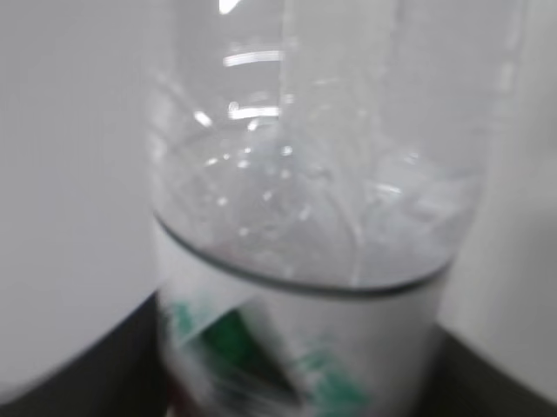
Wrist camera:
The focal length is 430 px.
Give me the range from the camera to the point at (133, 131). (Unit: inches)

12.5 inches

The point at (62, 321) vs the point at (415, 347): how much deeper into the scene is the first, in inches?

8.1 inches

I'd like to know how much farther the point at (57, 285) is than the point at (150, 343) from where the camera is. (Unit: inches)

8.3 inches

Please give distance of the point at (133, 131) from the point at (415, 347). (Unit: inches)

10.8 inches

